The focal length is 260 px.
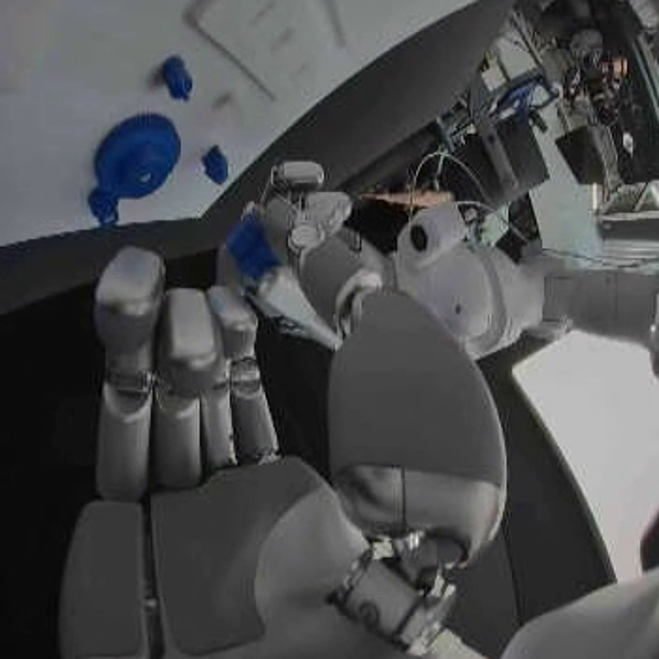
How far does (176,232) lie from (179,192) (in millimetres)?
111

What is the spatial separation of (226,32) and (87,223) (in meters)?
0.16

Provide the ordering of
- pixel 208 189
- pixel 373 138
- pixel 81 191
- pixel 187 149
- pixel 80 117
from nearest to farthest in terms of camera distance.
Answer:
1. pixel 80 117
2. pixel 81 191
3. pixel 187 149
4. pixel 208 189
5. pixel 373 138

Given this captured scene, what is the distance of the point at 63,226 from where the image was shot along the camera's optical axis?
0.12m

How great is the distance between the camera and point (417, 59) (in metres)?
0.24

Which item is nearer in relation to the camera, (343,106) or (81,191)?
(81,191)

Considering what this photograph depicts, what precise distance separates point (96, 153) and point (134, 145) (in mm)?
28

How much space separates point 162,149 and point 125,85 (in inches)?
1.76

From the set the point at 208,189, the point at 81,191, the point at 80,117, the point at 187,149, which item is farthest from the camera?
the point at 208,189

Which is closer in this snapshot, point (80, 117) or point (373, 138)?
point (80, 117)

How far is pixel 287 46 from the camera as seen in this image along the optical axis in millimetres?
124

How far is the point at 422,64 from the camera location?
0.26 m

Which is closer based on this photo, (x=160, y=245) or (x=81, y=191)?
(x=81, y=191)

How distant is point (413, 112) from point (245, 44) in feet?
1.39

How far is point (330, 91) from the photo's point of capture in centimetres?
20.8

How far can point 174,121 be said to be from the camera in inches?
4.98

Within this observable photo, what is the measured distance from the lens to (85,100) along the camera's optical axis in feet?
0.21

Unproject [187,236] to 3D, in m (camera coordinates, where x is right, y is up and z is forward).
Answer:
(-0.216, 0.116, 0.341)

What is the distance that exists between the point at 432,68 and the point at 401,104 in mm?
82

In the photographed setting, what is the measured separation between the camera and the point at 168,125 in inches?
4.64

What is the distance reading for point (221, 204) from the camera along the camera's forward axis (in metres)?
0.32

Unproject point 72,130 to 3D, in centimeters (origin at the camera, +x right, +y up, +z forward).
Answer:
(-13.1, 8.5, 7.1)

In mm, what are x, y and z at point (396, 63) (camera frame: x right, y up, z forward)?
(90, 241, 231)
